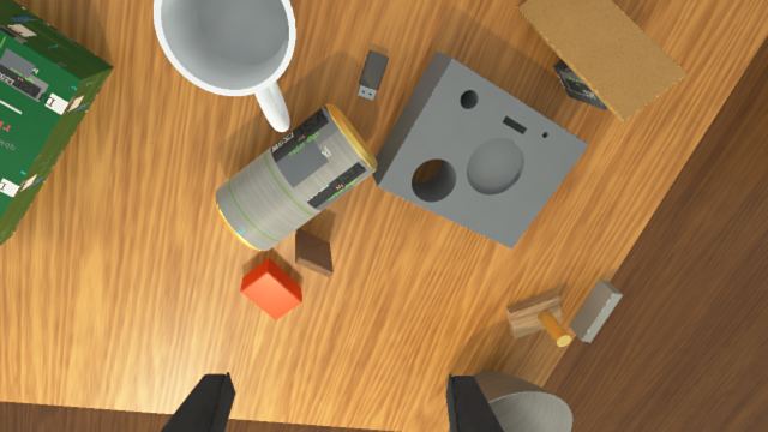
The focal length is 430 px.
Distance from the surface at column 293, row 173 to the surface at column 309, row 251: 90 mm
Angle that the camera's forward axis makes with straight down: 29°
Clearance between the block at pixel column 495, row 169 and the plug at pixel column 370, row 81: 29 mm
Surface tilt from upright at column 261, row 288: 90°
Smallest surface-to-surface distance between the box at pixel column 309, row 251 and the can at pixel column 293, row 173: 16 mm
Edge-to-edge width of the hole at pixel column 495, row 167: 52 mm
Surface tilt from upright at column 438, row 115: 90°
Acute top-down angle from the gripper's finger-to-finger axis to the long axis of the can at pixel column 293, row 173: 36°
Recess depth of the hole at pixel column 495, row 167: 6 mm
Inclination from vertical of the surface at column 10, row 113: 90°
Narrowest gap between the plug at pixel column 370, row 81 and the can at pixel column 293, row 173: 19 mm
